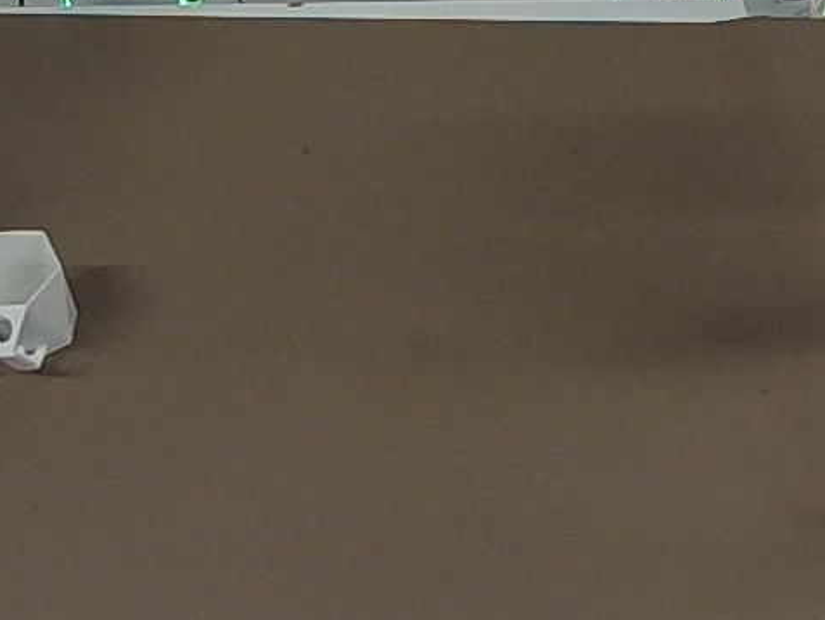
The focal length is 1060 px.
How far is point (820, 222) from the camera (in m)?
1.075
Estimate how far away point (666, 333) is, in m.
1.008
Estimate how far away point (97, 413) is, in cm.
94.9
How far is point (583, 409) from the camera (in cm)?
96.2
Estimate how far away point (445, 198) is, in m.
1.099
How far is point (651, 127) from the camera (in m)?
1.154
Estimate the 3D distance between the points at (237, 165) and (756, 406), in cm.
56.7
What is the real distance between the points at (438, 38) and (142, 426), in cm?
55.3
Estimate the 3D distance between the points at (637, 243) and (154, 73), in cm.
56.3
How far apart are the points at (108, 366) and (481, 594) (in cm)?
39.5
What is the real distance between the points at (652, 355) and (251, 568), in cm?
40.5
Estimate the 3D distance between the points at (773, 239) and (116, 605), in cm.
69.6
